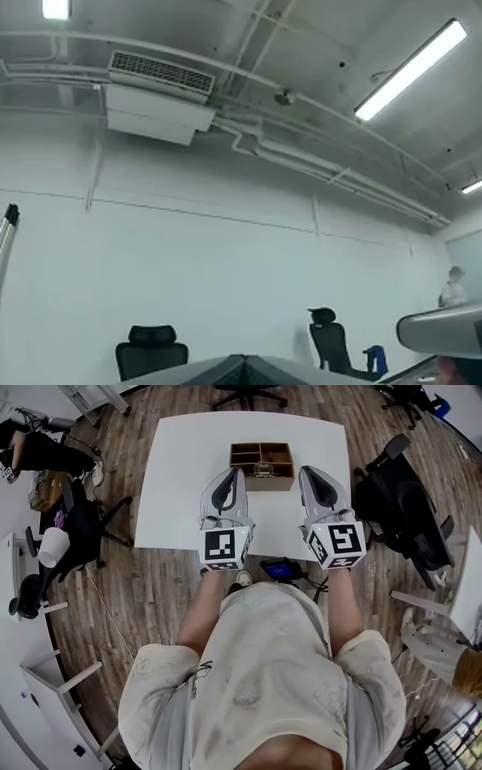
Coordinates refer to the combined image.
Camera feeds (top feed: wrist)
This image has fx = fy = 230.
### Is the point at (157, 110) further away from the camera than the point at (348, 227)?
no

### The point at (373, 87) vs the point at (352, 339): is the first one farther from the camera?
yes

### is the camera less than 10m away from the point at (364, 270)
yes

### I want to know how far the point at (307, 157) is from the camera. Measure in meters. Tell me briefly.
Maybe 7.06m.

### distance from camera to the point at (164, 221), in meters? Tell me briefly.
5.99m from the camera.

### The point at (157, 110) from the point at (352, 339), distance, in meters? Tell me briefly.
They're about 9.10m apart.

